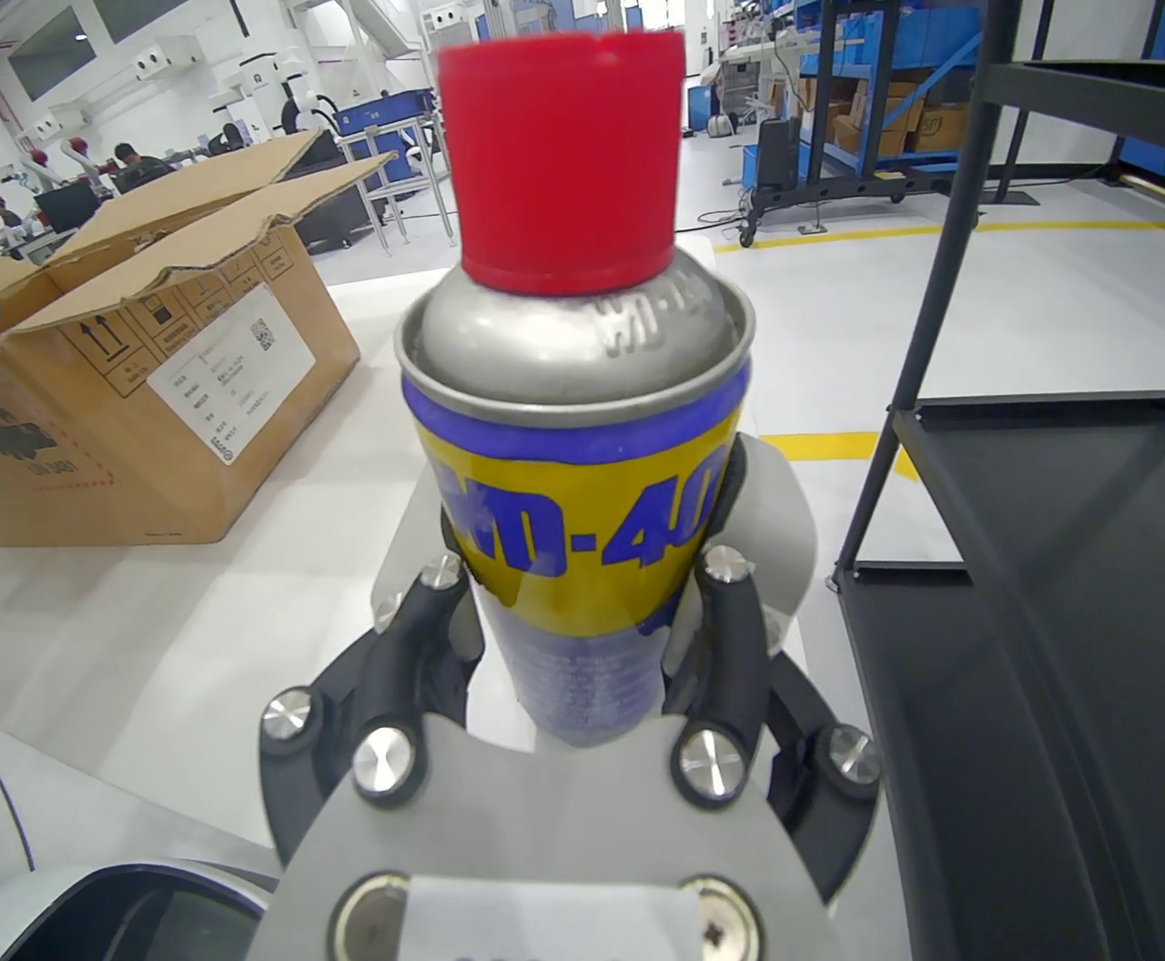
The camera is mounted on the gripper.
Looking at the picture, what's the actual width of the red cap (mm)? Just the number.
31
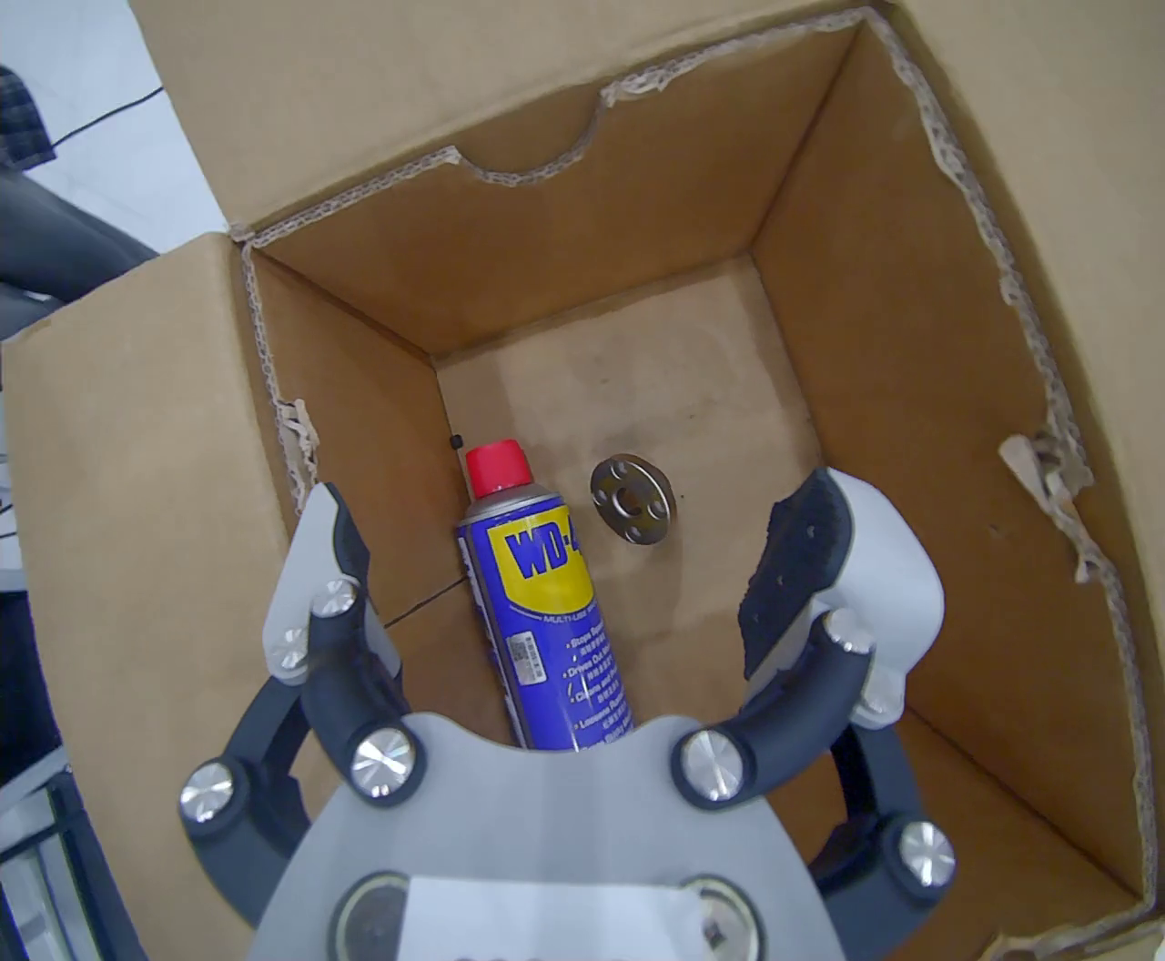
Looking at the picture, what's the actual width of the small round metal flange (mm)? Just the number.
54
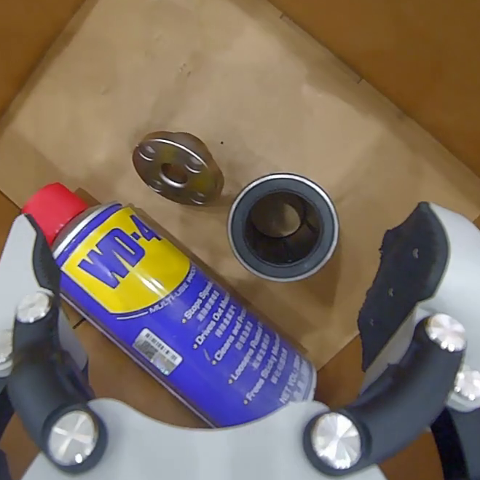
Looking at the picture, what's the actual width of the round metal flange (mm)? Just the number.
57
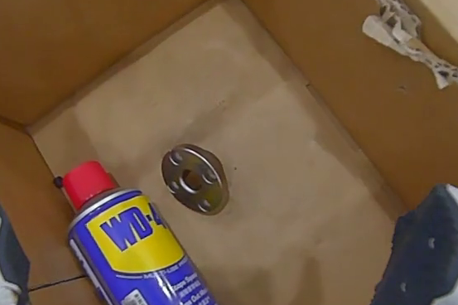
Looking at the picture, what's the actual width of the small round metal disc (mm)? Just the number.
59
